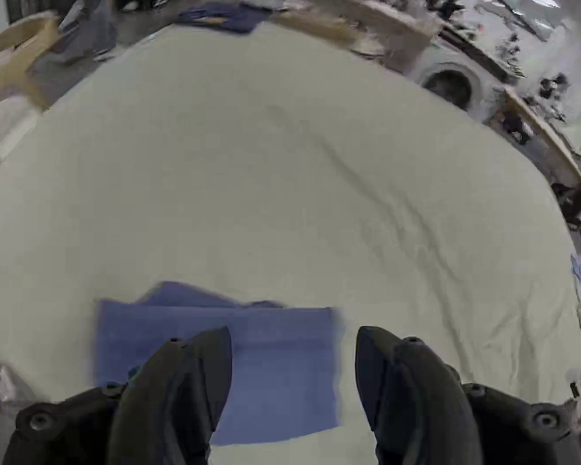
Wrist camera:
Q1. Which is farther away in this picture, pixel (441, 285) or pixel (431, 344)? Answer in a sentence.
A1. Of the two, pixel (441, 285) and pixel (431, 344), the farther is pixel (441, 285).

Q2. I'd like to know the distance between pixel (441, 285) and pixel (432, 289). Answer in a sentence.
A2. A string stretched from pixel (441, 285) to pixel (432, 289) would measure 1.0 inches.

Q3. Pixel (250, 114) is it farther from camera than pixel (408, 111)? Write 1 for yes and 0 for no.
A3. 0

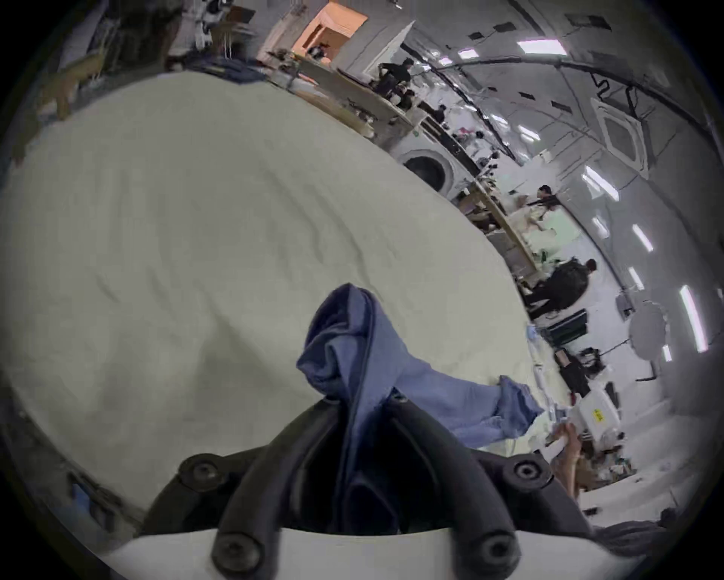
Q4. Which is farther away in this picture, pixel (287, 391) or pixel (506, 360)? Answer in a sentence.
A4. Of the two, pixel (287, 391) and pixel (506, 360), the farther is pixel (506, 360).

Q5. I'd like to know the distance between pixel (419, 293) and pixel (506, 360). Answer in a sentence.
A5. A string stretched from pixel (419, 293) to pixel (506, 360) would measure 15.8 inches.

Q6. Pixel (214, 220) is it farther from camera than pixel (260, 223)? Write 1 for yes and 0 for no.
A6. 0

